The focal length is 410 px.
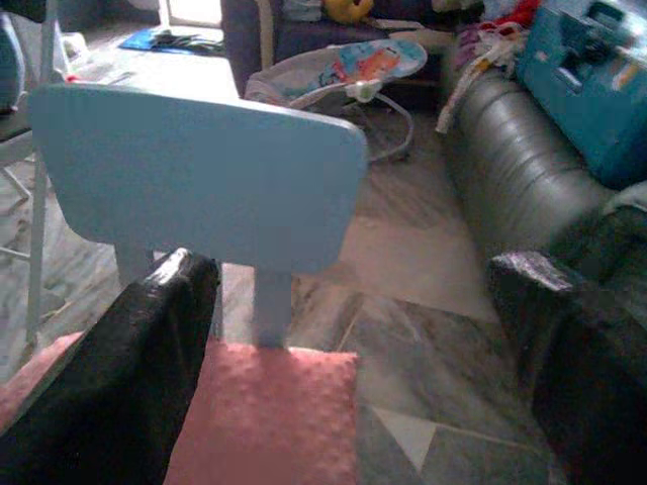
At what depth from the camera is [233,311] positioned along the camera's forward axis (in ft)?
3.21

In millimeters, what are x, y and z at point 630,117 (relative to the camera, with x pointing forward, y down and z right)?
(657, -193, 489)

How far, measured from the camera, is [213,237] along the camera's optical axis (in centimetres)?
47.2

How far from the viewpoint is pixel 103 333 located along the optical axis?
0.208 feet

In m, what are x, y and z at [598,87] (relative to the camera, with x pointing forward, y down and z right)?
(0.748, -0.275, 0.500)

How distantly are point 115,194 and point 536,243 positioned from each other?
2.240 feet

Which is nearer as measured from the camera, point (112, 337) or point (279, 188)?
point (112, 337)

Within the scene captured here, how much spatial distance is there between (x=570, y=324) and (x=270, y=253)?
1.361 ft

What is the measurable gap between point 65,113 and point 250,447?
0.40m

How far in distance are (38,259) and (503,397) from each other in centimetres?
102.5

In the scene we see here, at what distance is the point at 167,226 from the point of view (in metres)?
0.47

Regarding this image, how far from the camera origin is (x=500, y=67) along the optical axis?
1.18 meters

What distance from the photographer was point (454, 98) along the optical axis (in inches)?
49.14

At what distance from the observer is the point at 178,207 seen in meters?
0.46

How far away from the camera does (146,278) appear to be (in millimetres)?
78

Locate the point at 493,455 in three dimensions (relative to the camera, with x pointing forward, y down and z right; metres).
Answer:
(0.807, 0.430, 0.333)

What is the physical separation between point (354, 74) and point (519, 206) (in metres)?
0.94

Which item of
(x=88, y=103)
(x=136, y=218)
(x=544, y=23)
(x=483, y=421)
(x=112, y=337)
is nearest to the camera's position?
(x=112, y=337)

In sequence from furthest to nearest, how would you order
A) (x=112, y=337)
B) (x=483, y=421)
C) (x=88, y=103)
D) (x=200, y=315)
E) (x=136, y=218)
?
(x=483, y=421) > (x=136, y=218) > (x=88, y=103) > (x=200, y=315) > (x=112, y=337)

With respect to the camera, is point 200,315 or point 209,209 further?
point 209,209

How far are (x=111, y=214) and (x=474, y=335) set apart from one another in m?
0.84

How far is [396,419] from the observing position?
32.91 inches

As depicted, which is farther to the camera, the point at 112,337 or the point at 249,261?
the point at 249,261
